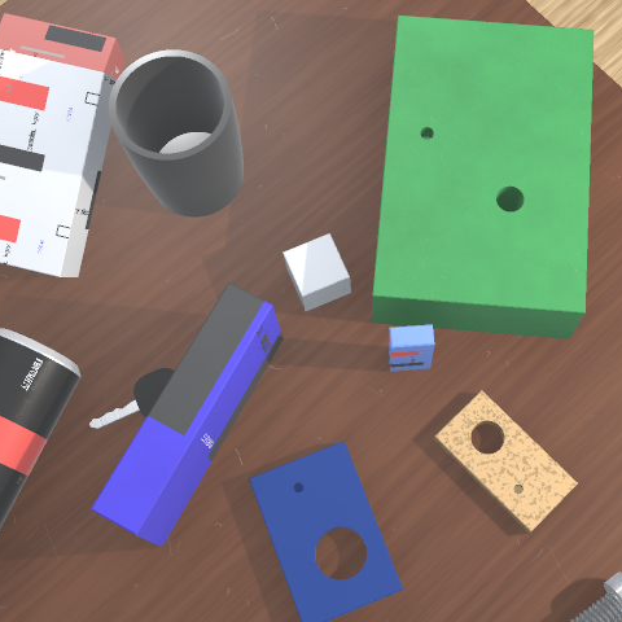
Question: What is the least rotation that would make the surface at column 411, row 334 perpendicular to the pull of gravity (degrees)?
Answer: 0

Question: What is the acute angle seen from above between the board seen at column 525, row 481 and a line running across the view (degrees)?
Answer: 47

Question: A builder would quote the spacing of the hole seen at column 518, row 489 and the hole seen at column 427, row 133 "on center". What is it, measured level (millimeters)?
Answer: 193

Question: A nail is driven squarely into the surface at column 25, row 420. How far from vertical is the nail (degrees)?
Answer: 47

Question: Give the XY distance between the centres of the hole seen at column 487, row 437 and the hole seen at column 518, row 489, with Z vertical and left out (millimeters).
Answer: 32

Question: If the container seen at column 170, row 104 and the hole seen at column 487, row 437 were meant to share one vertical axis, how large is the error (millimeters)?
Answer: 229

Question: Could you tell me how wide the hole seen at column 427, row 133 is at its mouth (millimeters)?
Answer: 7

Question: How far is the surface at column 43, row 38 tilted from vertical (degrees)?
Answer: 90

